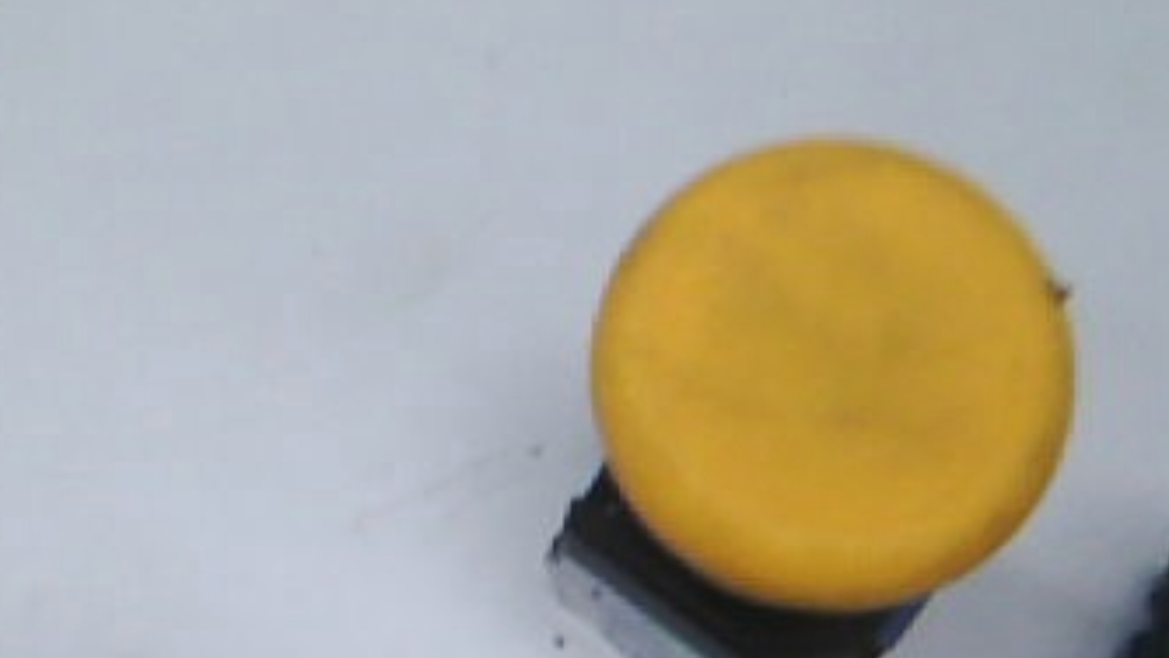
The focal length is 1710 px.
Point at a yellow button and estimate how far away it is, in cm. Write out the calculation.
Pixel: (831, 334)
Edge pixels: (593, 376), (1072, 376)
Size in the image = 1072 - 593 = 479 px
Physical size ~ 3.8 cm
Distance = focal length * physical size / size in the image = 1710 * 3.8 / 479 = 13.6 cm
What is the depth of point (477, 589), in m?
0.208
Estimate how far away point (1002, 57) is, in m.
0.226
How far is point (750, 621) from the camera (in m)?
0.170
